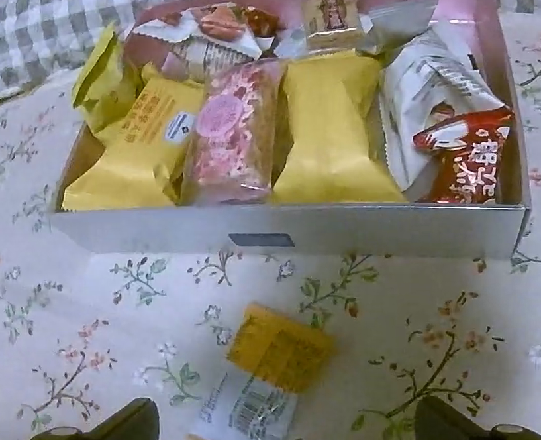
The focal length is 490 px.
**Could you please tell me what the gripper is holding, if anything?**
The gripper doesn't appear to be holding anything.

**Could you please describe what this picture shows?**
An open box filled with colourful wrapped packets sits on a floral-patterned cloth, with another packet lying in front of it and dark gripper tips at the bottom edge.

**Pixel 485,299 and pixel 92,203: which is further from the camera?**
pixel 92,203

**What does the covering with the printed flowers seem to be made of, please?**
It seems to be made of fabric.

